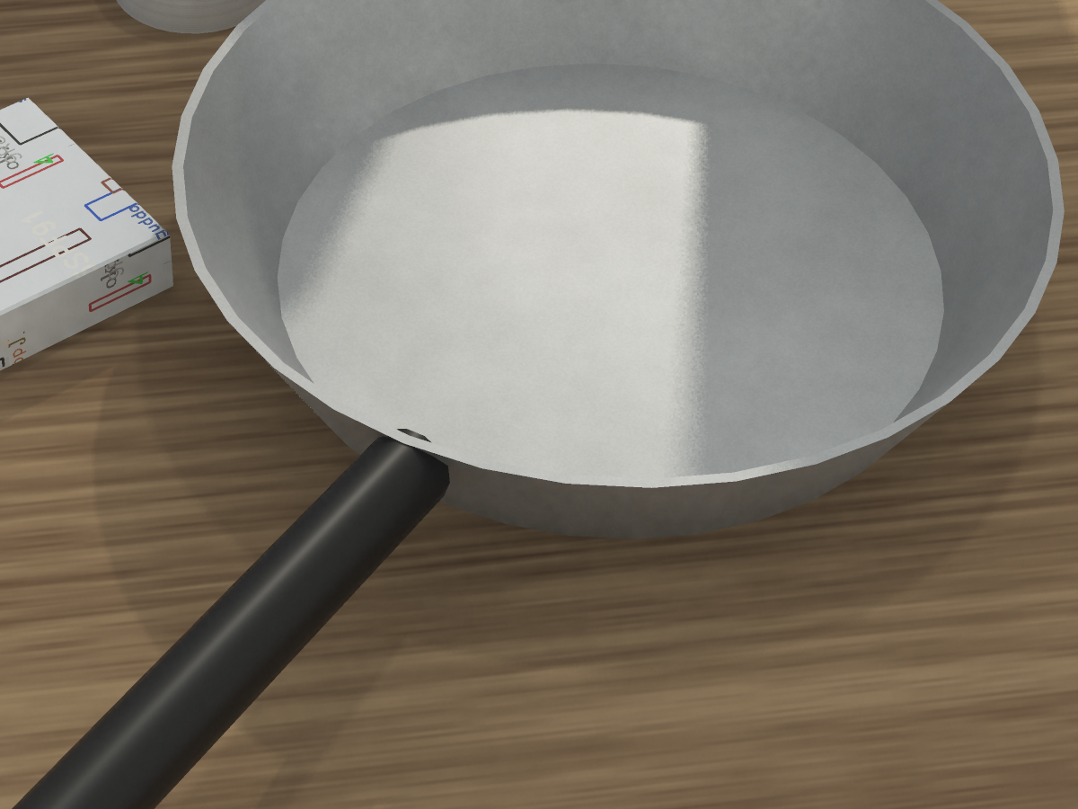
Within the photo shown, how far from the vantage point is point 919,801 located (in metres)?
0.75

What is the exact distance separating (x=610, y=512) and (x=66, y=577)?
139 mm

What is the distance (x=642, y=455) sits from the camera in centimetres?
81.8

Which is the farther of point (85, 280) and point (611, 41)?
point (611, 41)

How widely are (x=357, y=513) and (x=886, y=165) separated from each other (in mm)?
237

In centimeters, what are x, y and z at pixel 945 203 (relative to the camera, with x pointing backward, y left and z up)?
(-88.0, -11.5, 5.7)

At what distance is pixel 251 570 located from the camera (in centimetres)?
71.9

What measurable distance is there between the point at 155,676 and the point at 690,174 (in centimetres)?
28.0

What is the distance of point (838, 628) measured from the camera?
78.3 centimetres

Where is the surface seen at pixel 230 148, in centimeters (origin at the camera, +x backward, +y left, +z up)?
(-85.9, 8.5, 7.1)

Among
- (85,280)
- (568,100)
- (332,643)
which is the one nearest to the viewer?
(332,643)

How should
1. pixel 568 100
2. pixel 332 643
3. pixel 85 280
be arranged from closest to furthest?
pixel 332 643 < pixel 85 280 < pixel 568 100

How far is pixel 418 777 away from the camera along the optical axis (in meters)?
0.75

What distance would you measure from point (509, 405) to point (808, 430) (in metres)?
0.08

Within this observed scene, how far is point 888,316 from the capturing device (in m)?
0.86

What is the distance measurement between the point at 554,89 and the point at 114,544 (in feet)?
0.70

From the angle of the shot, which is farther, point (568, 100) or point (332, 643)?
point (568, 100)

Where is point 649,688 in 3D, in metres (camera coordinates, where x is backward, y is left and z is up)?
(-0.768, -0.027, -0.070)

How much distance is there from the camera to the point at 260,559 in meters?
0.72

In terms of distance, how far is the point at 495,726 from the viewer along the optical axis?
758 millimetres

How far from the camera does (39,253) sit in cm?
84.1

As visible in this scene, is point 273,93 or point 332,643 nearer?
point 332,643

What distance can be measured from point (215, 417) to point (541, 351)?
0.09m
